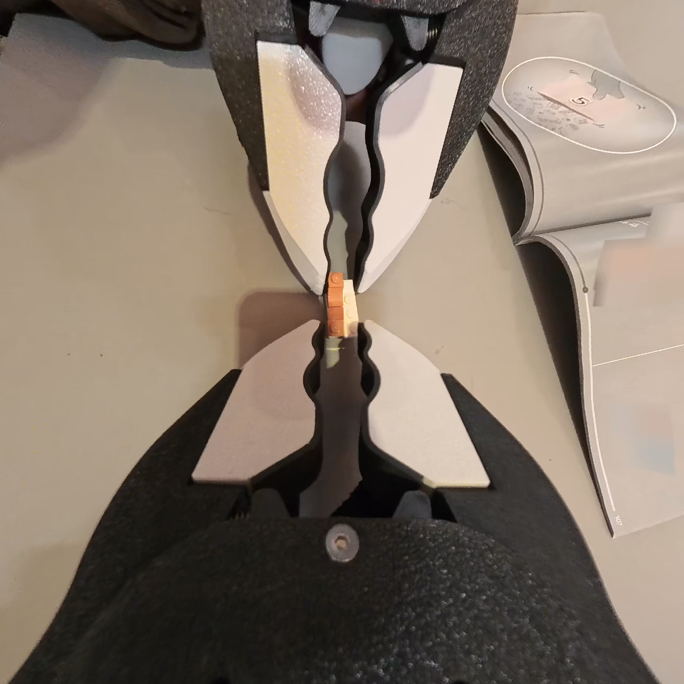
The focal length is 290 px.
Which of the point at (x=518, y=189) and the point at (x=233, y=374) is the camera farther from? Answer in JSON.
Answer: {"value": "point at (x=518, y=189)"}
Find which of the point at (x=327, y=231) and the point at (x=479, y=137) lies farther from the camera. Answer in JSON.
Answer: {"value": "point at (x=479, y=137)"}
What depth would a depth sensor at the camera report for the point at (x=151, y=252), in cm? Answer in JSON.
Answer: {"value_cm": 16.0}
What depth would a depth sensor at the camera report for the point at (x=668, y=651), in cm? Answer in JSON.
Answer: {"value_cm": 15.2}
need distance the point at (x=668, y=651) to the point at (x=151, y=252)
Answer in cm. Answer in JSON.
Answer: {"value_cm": 35.1}
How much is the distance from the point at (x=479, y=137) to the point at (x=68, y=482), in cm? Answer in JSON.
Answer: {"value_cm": 31.2}
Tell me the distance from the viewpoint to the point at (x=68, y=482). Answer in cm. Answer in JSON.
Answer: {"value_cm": 13.6}
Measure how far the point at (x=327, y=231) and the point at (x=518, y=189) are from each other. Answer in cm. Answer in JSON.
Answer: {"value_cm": 15.5}
